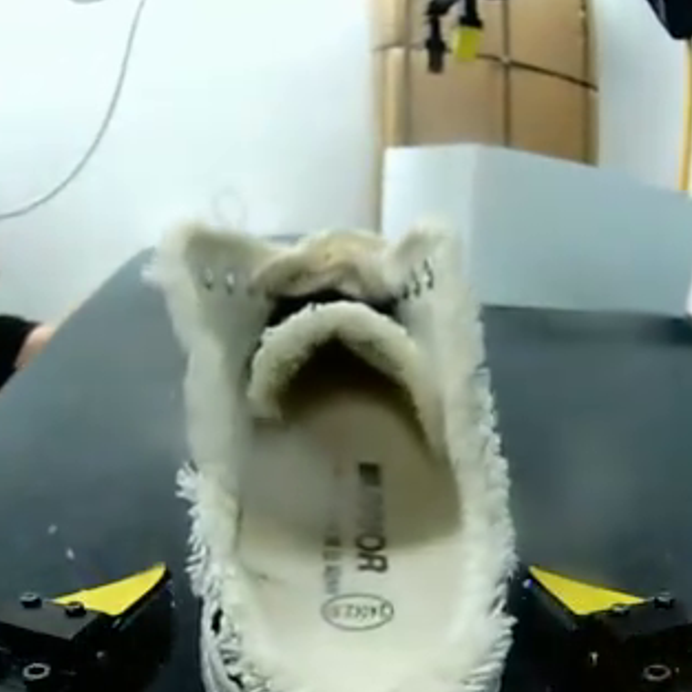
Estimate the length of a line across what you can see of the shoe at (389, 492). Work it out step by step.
Actual size ≈ 7.2 cm
Edges: (189, 516), (510, 479)
Apparent size = √((510 - 189)² + (516 - 479)²) = 323 px
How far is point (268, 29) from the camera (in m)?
1.121
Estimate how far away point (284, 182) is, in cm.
140.2
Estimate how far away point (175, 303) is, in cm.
11.4
